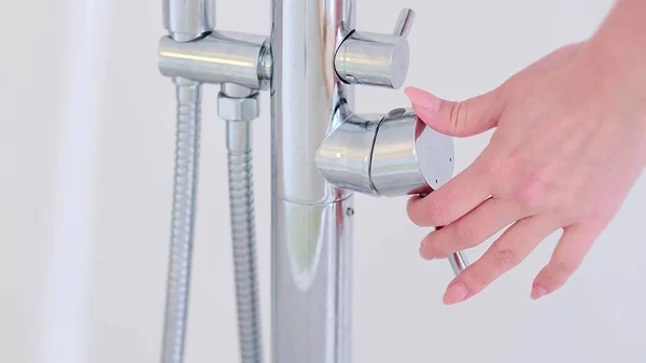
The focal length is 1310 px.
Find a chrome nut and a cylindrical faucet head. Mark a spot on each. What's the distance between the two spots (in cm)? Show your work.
Chrome nut: pixel (238, 108), depth ≈ 78.8 cm
Cylindrical faucet head: pixel (387, 155), depth ≈ 72.4 cm
Offset across the image ≈ 9.1 cm
Depth offset = 78.8 - 72.4 = 6.4 cm
Distance = √(offset across the image² + depth offset²) = √(9.1² + 6.4²) = 11.1 cm
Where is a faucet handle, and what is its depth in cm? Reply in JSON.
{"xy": [376, 55], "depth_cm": 71.9}
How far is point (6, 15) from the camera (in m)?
0.896
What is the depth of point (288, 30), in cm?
74.0
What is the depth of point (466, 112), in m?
0.709
